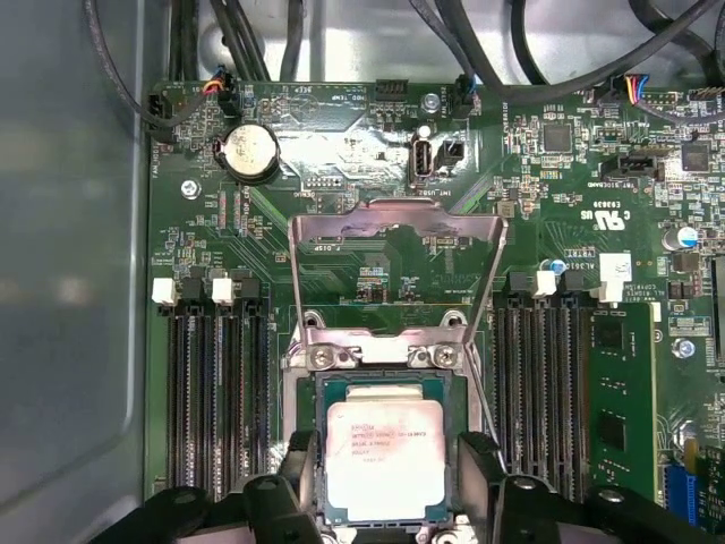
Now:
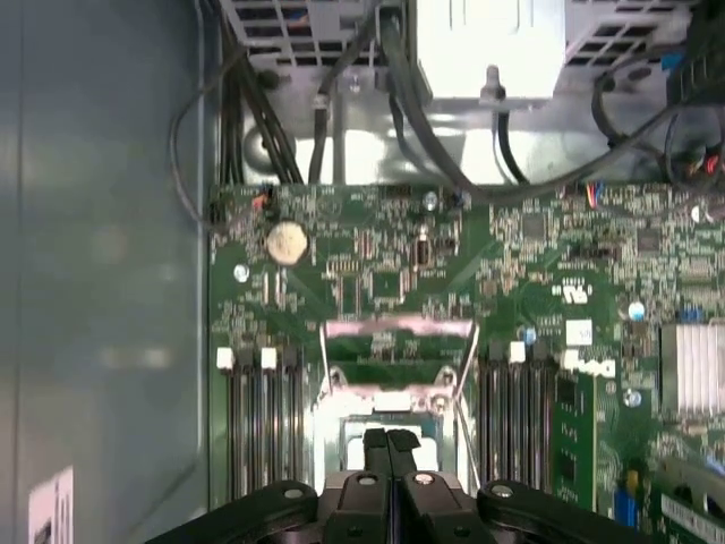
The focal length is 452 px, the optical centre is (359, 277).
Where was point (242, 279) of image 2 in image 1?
[192, 196]
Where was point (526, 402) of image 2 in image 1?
[554, 353]
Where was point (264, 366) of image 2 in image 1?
[216, 301]
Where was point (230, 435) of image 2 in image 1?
[172, 398]
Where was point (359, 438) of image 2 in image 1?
[342, 401]
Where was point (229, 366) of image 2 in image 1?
[169, 301]
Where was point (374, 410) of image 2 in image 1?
[361, 363]
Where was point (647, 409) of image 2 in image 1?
[701, 362]
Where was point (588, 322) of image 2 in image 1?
[626, 255]
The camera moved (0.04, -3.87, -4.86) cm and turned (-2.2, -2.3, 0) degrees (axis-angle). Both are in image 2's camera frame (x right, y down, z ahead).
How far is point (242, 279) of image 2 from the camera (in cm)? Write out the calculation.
Same point in image 1: (192, 196)
Lens distortion: small
With the camera's turn undone = (192, 196) rotated by (2.2, 2.3, 0) degrees = (211, 179)
Parallax in y = 179 - 279 = -100 px
Pixels from centre = 179 - 277 = -98 px
Depth = (focal length * move down - pixels from centre * move ahead) / parallax = (452 * (-3.87) - (-98) * (-4.86)) / (-100) = (-1749.24 - 476.28) / (-100) = -2225.52 / (-100) = 22.3 cm
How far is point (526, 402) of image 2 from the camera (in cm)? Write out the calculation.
Same point in image 1: (554, 353)
Lens distortion: small
With the camera's turn undone = (554, 353) rotated by (2.2, 2.3, 0) degrees = (575, 336)
Parallax in y = 336 - 402 = -66 px
Pixels from centre = 336 - 277 = 59 px
Depth = (focal length * move down - pixels from centre * move ahead) / parallax = (452 * (-3.87) - 59 * (-4.86)) / (-66) = (-1749.24 - (-286.74)) / (-66) = -1462.5 / (-66) = 22.2 cm
